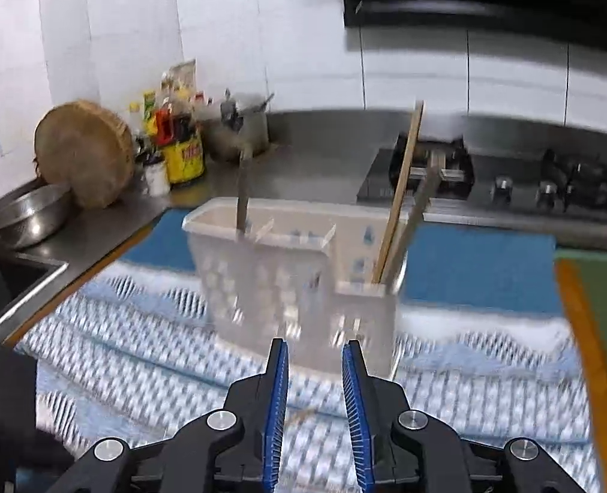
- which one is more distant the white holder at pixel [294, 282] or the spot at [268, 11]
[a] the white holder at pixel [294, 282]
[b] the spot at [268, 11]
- [b] the spot at [268, 11]
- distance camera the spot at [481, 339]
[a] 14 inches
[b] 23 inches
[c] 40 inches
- [a] 14 inches
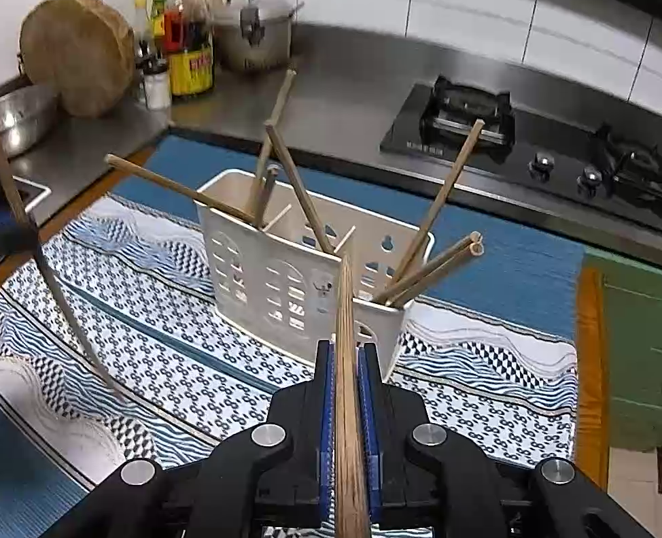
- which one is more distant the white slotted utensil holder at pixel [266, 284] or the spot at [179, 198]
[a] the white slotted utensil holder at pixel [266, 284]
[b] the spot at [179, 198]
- [b] the spot at [179, 198]
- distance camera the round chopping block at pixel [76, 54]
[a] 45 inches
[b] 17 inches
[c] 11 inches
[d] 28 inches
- [d] 28 inches
